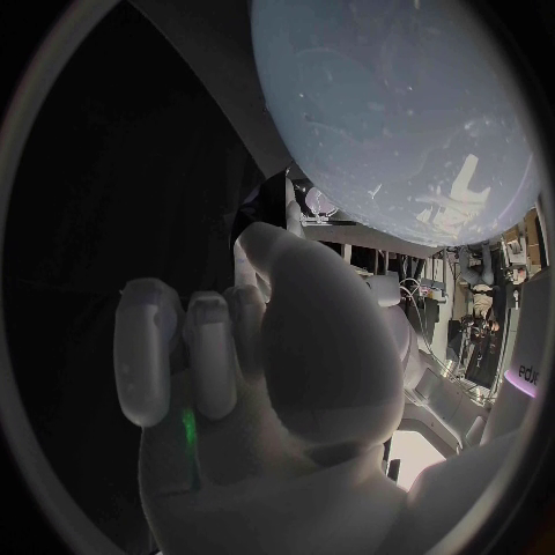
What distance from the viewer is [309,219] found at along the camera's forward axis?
0.426 metres

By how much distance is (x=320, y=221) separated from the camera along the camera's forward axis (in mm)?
415
